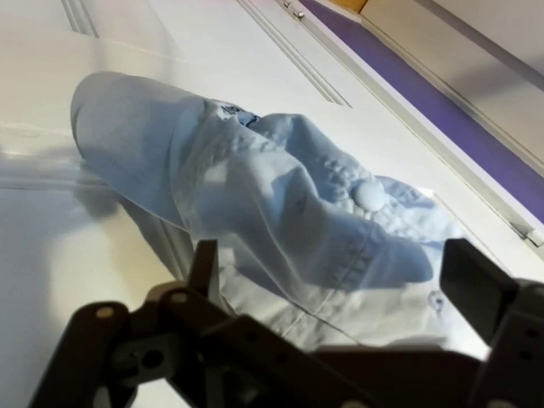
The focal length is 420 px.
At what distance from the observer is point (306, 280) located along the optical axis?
0.180 meters

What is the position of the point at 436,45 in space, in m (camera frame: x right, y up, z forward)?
(0.454, 0.442, 1.183)

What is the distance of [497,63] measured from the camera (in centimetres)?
107.9

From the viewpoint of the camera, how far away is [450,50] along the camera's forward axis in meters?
1.157

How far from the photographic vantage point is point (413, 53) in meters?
1.229

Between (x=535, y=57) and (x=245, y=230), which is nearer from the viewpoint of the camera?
(x=245, y=230)

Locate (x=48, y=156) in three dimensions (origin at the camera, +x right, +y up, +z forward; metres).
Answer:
(-0.132, 0.028, 0.239)

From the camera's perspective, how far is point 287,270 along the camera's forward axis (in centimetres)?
18.8

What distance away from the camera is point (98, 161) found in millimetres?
244

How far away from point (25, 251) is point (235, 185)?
11.8 cm

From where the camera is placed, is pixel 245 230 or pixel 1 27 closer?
pixel 245 230

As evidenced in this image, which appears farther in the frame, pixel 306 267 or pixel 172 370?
pixel 306 267

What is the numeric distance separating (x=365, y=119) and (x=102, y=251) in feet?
1.528

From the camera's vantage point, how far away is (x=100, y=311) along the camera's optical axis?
0.338 ft

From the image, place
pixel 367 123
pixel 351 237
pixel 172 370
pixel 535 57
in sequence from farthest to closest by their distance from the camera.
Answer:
pixel 535 57
pixel 367 123
pixel 351 237
pixel 172 370

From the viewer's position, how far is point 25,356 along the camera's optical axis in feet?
0.594

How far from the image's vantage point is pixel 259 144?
0.198 metres

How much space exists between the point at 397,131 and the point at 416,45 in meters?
0.708

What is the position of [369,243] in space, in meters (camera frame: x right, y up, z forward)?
(0.041, -0.017, 0.177)

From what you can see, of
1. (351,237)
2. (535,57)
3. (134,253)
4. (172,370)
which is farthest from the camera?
(535,57)

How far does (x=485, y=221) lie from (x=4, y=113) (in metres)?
0.540

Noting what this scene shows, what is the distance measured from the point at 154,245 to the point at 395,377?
7.69 inches

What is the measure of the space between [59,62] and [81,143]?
0.102m
